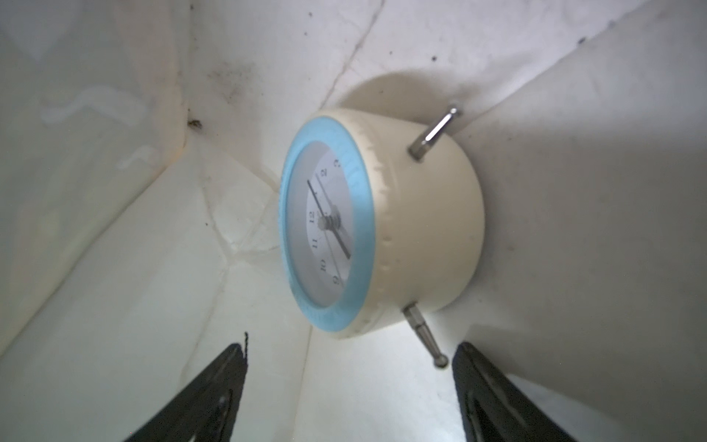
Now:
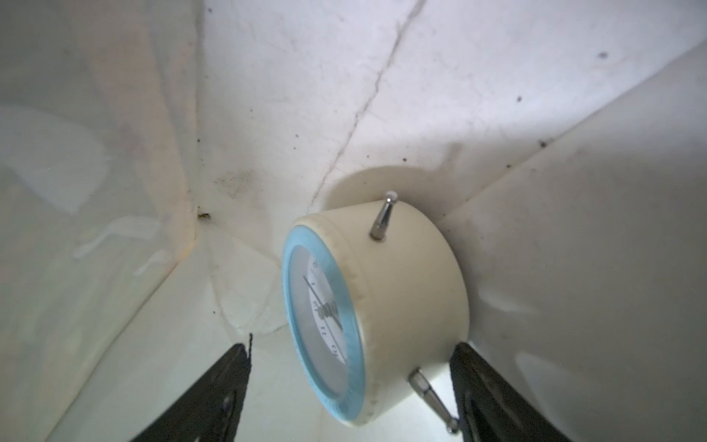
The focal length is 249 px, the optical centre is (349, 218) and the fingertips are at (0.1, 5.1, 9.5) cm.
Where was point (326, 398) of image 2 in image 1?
[308, 307]
